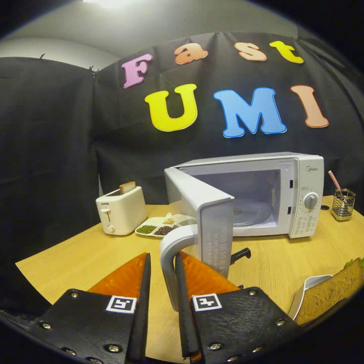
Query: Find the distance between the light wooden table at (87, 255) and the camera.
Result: 39.7 cm
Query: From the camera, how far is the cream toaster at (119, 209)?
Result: 51.4 cm
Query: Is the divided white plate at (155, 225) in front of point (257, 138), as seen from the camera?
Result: yes
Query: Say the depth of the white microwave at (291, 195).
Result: 33.1 cm
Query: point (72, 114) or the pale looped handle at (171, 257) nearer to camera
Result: the pale looped handle at (171, 257)
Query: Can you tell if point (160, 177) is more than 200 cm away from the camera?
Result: no
